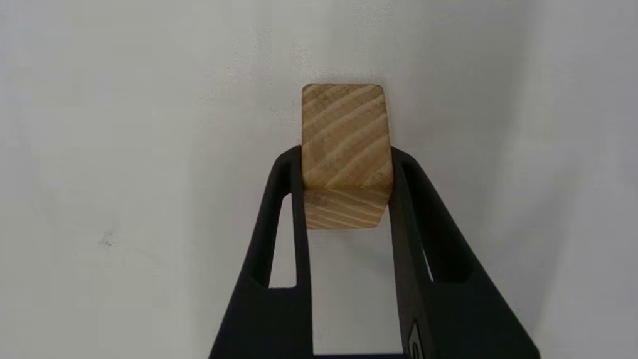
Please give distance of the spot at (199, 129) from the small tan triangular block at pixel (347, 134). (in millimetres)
The distance separating the spot at (199, 129) and the small tan triangular block at pixel (347, 134) is roughly 61mm.
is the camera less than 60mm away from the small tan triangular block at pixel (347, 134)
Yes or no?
No
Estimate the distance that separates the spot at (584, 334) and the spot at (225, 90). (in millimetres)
In the real scene, the spot at (584, 334) and the spot at (225, 90) are separated by 165mm, point to point.
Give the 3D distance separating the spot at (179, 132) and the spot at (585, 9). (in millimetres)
The distance of the spot at (179, 132) from the spot at (585, 9) is about 140mm.
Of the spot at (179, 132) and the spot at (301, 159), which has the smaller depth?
Comparing how far the spot at (179, 132) and the spot at (301, 159) are from the camera, the nearer is the spot at (301, 159).
